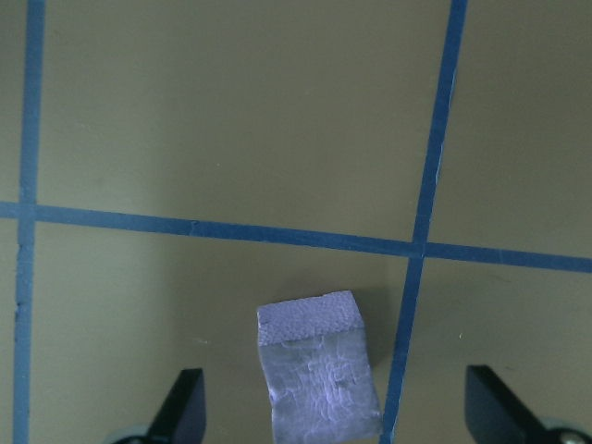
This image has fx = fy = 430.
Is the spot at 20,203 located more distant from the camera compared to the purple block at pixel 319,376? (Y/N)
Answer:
Y.
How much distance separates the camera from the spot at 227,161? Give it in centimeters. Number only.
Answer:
25.6
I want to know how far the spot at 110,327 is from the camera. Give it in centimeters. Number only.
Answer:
26.7
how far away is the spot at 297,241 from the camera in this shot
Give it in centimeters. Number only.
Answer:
26.5
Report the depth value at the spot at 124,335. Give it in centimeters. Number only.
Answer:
26.9
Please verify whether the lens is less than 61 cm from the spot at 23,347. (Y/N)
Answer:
Y.
